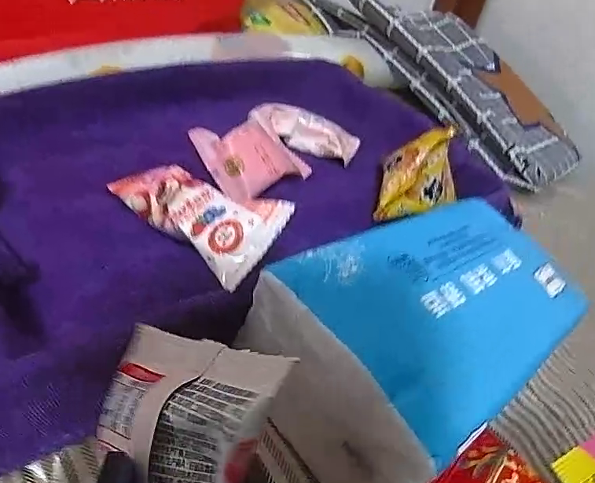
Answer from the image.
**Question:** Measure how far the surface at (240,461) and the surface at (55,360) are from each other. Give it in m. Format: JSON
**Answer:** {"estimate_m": 0.071}

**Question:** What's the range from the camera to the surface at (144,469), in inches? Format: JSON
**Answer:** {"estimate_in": 4.1}

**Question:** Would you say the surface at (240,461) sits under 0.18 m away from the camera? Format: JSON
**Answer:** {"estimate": true}

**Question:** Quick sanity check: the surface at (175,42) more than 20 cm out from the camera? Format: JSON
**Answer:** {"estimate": true}

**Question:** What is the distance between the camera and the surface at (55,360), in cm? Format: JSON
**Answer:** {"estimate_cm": 13.0}

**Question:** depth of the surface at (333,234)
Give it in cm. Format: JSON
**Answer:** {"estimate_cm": 27.6}

